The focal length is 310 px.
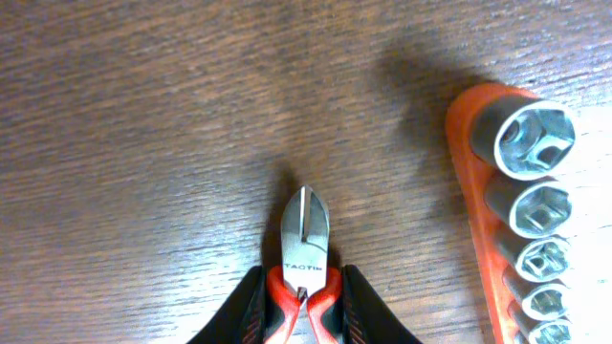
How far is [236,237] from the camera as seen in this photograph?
0.319 feet

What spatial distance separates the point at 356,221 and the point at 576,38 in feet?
0.229

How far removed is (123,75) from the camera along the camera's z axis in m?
0.080

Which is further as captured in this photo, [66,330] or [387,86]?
[66,330]

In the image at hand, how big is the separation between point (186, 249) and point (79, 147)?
0.141ft

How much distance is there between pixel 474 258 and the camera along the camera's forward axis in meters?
0.097

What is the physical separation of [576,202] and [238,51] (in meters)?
0.102

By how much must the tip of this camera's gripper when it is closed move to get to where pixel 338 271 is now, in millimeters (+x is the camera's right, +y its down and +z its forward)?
(11, -2, 5)

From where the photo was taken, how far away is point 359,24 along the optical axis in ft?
0.239

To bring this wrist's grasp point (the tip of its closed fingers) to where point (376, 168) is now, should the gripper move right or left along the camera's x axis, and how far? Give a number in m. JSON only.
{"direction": "right", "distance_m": 0.020}

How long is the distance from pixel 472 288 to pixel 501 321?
1.2cm

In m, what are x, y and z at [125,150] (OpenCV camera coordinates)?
(-0.051, -0.006, 0.088)

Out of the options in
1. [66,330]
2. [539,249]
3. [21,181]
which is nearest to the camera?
[539,249]

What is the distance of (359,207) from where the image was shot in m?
0.091

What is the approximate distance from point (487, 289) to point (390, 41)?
0.079m

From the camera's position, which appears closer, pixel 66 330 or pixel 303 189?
pixel 303 189

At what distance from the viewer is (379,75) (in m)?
0.077

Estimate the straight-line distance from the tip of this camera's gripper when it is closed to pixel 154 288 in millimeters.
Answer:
53

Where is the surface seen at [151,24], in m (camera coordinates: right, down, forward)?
(-0.038, -0.036, 0.075)

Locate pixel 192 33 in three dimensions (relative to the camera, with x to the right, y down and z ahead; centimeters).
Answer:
(-2.8, -3.4, 7.5)

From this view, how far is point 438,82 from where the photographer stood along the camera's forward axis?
0.077 m

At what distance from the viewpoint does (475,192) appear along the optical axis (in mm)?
76

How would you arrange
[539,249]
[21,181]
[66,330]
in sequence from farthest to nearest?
[66,330], [21,181], [539,249]

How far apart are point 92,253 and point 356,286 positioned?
87 millimetres

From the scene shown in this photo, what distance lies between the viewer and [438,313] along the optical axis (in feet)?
0.347

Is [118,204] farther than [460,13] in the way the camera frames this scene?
Yes

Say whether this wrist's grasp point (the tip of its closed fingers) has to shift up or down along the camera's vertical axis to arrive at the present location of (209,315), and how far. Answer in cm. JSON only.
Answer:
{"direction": "down", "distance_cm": 1.8}
